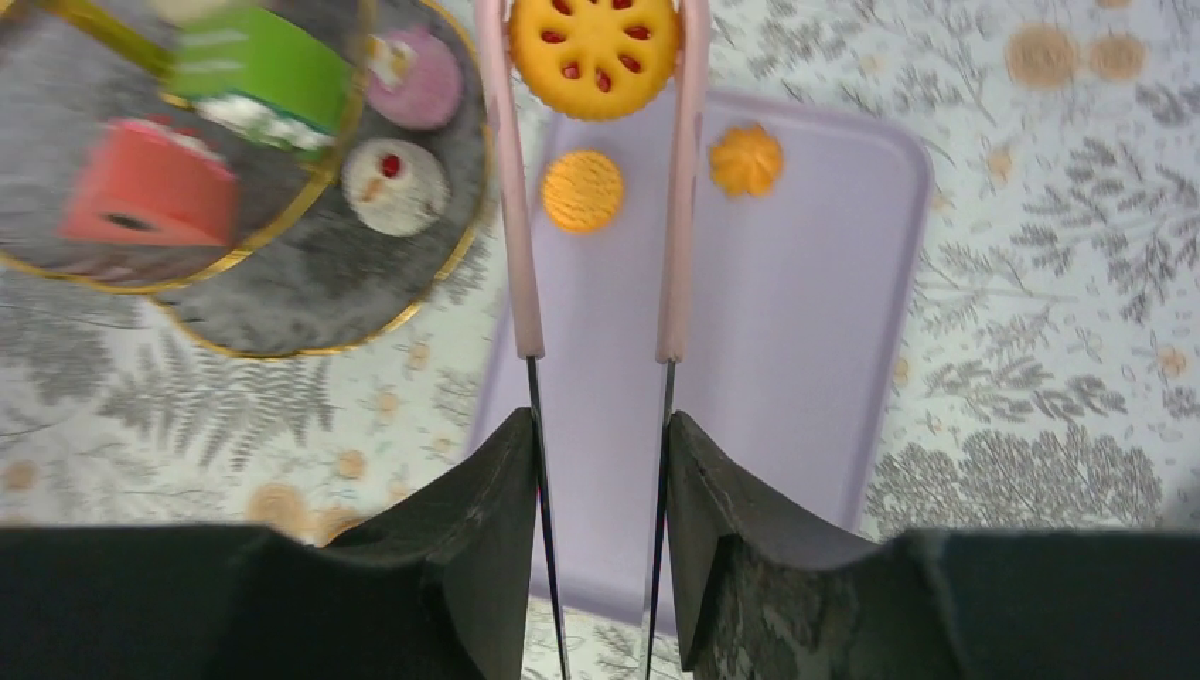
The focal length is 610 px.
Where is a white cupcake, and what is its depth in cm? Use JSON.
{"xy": [394, 176], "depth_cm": 34.9}
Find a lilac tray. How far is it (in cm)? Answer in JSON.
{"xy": [805, 251], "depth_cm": 35.0}
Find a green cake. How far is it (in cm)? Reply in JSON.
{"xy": [261, 77], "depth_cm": 22.3}
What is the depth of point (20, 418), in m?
0.39
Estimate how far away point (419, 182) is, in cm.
34.9
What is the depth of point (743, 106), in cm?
35.7
